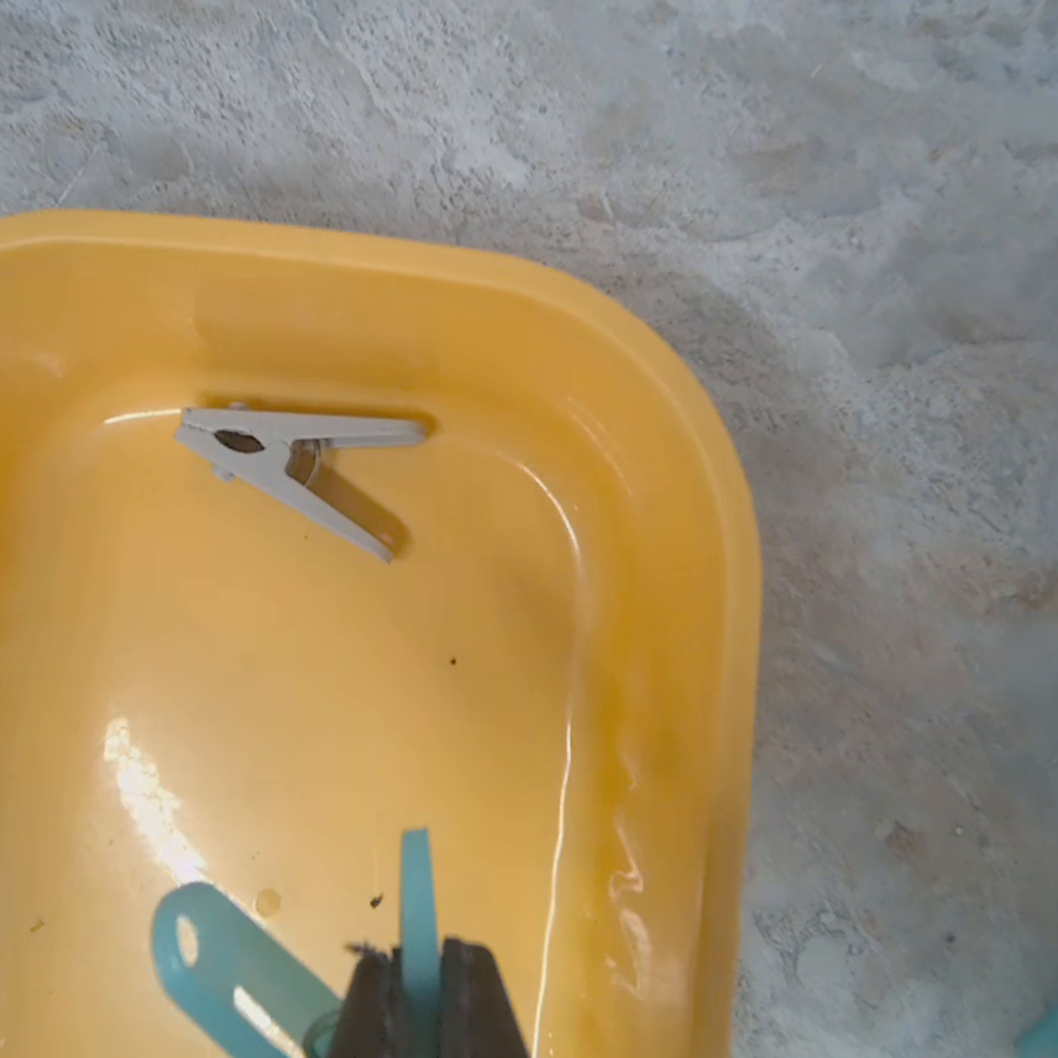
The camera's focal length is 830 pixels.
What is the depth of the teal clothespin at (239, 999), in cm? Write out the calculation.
Real size ≈ 2.5 cm
Opposite edges: (206, 1035), (288, 950)
Size in the image = √((288 - 206)² + (1035 - 950)²) = 118 px
Distance from the camera = focal length · real size / size in the image = 830 · 2.5 / 118 = 17.6 cm
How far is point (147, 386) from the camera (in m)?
0.19
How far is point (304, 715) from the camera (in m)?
0.19
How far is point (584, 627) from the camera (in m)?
0.19
